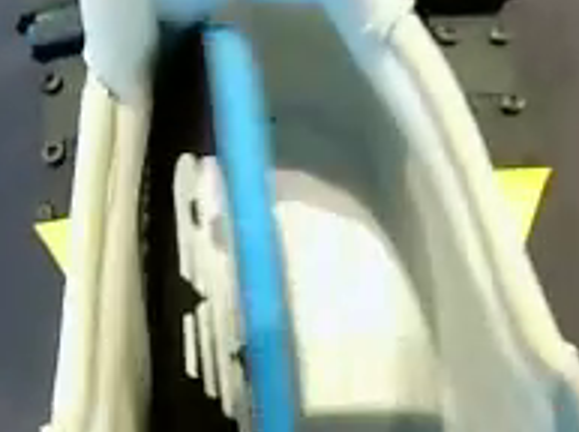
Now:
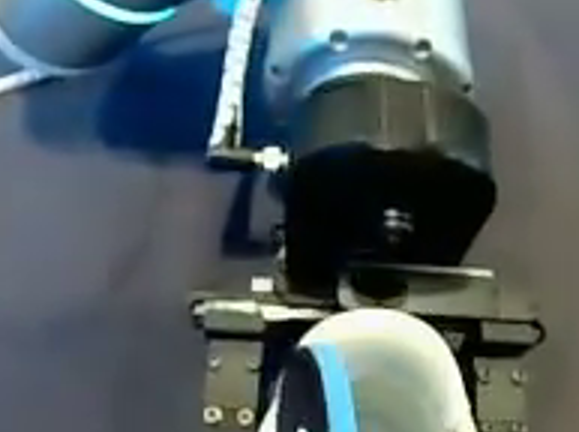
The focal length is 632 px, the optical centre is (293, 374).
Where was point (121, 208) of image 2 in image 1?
out of view
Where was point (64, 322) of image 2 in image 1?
out of view
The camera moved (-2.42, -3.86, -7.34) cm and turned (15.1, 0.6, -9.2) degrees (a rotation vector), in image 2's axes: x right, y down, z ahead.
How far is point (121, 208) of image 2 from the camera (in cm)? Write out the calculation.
Match in image 1: out of view, so can't triangulate
Estimated depth ≈ 32.7 cm
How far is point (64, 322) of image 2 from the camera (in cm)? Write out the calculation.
Match in image 1: out of view, so can't triangulate
Estimated depth ≈ 29.8 cm
